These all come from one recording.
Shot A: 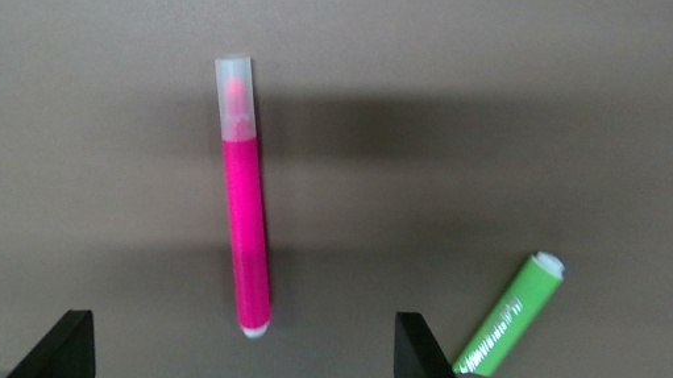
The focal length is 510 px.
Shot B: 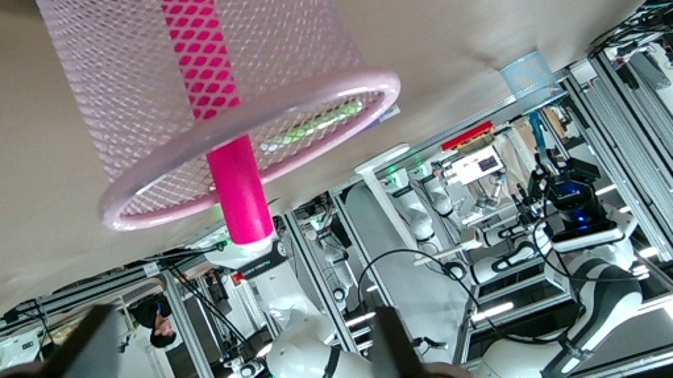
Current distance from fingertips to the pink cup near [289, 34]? 97mm.
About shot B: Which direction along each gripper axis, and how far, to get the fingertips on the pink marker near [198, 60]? 7mm left, then 82mm up, then 44mm back.
